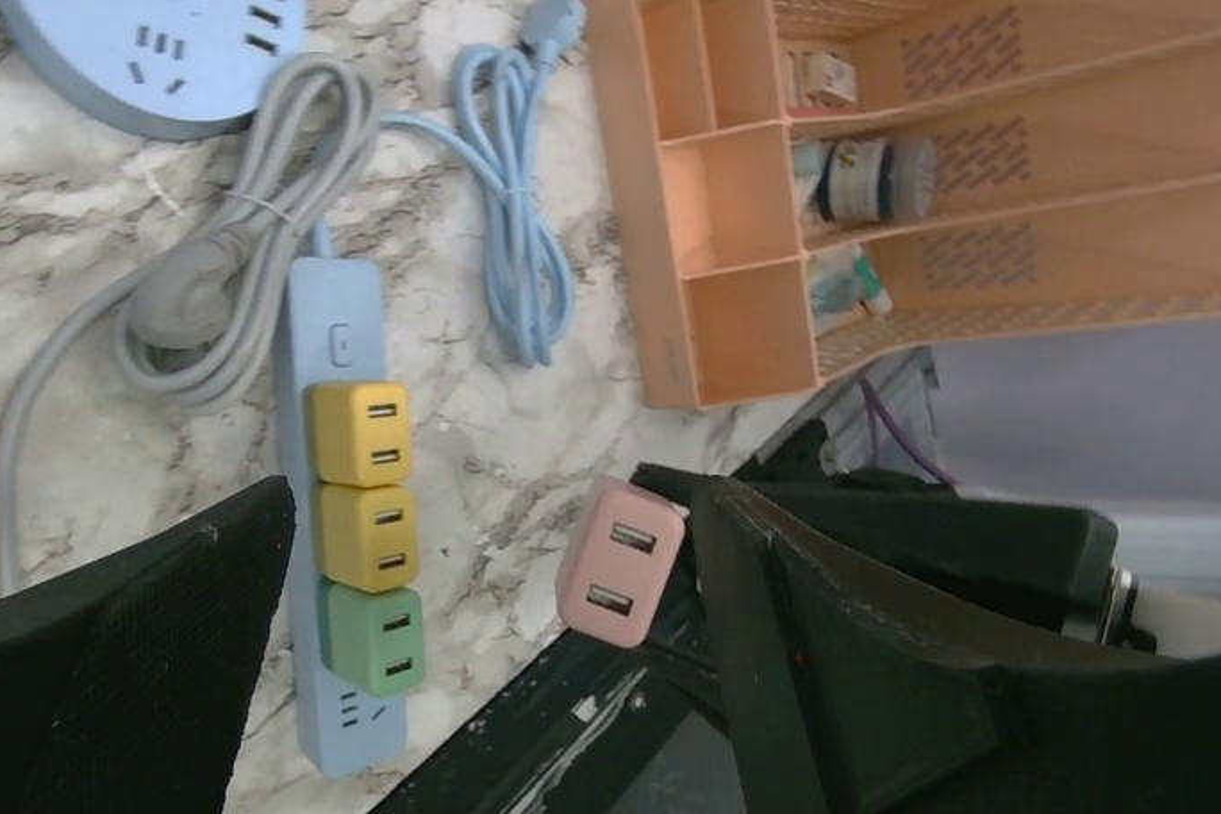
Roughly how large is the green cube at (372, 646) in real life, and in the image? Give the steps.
Real size: about 3.9 cm
Endpoints: (372, 595), (372, 695)
Apparent size = 695 - 595 = 100 px
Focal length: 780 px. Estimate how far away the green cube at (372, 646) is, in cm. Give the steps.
Depth = focal length * real size / apparent size = 780 * 3.9 / 100 = 30.4 cm
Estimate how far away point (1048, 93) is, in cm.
56.3
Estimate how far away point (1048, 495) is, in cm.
75.4
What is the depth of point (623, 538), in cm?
21.1
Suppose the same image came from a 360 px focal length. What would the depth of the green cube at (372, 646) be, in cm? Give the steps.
Depth = focal length * real size / apparent size = 360 * 3.9 / 100 = 14.0 cm
